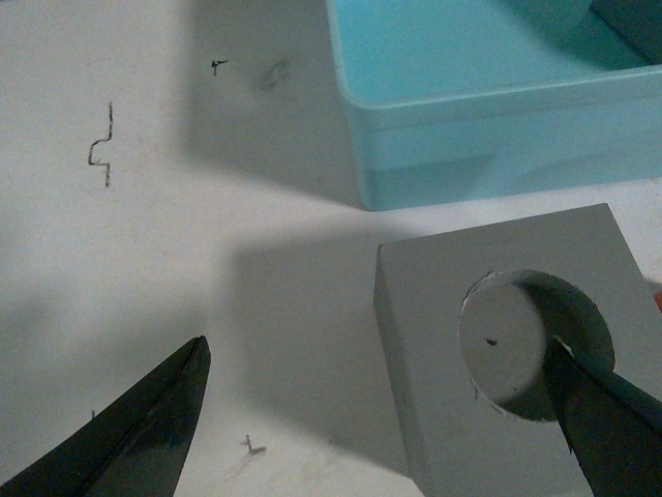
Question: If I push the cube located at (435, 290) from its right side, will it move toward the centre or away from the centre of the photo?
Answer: toward the centre

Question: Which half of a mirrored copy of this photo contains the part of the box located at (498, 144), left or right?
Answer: left

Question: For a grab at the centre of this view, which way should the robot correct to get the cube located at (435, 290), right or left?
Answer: right

